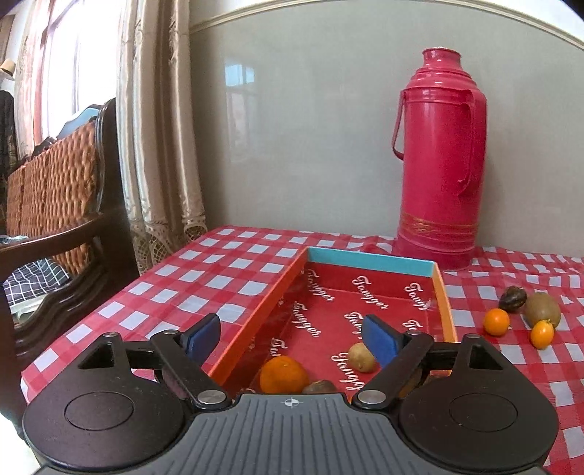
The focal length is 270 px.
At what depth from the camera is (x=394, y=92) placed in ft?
1.453

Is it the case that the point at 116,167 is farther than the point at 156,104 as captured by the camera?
Yes

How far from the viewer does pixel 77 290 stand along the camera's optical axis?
1.817 feet

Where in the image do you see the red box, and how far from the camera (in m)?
(372, 260), 0.327 m

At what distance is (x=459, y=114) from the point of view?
29.3 cm

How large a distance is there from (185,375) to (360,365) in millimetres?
186

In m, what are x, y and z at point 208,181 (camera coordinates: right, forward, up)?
(-0.213, 0.658, 0.182)

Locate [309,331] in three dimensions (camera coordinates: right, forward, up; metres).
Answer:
(0.019, 0.283, -0.085)

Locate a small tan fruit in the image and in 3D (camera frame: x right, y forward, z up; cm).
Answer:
(360, 357), at (5.9, 21.8, -9.0)

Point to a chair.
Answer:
(55, 205)

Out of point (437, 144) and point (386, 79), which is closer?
point (437, 144)

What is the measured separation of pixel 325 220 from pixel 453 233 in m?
0.288

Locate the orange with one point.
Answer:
(284, 375)

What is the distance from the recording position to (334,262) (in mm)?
344

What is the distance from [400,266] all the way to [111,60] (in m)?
1.250

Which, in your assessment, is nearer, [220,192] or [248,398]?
[248,398]

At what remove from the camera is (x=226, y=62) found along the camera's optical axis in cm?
52.3

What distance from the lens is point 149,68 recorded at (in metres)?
0.444

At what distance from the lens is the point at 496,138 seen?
39.8 cm

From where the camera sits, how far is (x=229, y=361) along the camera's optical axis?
18.3 cm

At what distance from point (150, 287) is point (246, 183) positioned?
34.7 centimetres
